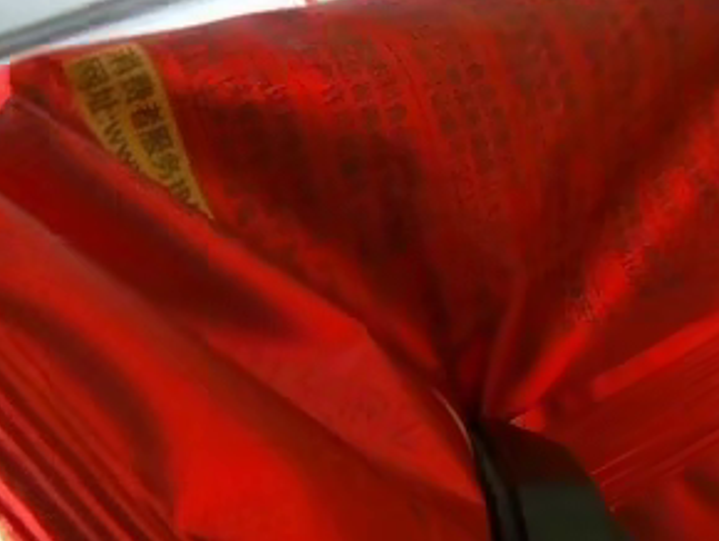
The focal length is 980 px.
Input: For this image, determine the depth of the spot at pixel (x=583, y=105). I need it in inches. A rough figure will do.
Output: Estimated at 4 in.
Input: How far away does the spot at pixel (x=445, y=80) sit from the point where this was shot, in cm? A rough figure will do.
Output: Roughly 10 cm.
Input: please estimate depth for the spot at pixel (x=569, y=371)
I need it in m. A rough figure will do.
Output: The depth is 0.11 m.
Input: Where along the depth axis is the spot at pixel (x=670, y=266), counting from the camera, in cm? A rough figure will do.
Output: 11 cm.
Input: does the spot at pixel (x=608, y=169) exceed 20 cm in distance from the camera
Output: No.
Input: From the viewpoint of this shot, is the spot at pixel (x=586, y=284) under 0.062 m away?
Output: No.
